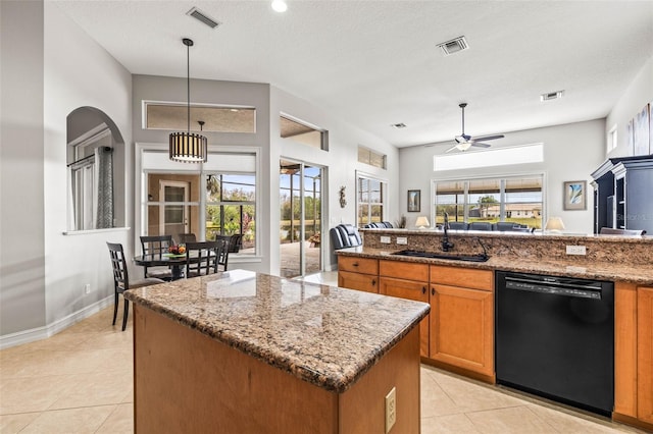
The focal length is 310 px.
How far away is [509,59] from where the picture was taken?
409 cm

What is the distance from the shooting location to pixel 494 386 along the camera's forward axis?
2178 millimetres

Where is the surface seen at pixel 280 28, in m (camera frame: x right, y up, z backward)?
(-0.52, 2.11, -3.43)

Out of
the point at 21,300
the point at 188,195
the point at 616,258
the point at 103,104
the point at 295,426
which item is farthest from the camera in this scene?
the point at 188,195

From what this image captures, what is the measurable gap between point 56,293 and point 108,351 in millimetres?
1047

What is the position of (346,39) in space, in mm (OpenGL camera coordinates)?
(236, 2108, -3650)

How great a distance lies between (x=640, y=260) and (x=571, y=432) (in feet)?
3.87

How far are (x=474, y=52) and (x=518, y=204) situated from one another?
17.2 feet

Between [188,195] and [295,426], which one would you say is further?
[188,195]

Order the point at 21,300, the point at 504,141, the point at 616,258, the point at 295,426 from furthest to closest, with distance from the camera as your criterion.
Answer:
the point at 504,141 → the point at 21,300 → the point at 616,258 → the point at 295,426

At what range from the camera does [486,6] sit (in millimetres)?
3061

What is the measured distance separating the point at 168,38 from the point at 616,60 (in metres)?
5.75

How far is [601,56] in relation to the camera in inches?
159

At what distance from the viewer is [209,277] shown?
5.22ft

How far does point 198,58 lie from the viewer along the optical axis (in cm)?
406

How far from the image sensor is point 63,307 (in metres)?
3.28

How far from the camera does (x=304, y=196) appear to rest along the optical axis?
19.3 ft

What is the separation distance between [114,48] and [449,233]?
448 cm

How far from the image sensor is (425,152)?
909 cm

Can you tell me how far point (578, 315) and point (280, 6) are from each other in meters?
3.53

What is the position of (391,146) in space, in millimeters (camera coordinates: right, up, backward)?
(1921, 2103, -9141)

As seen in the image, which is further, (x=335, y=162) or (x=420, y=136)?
(x=420, y=136)

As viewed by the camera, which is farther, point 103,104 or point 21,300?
point 103,104
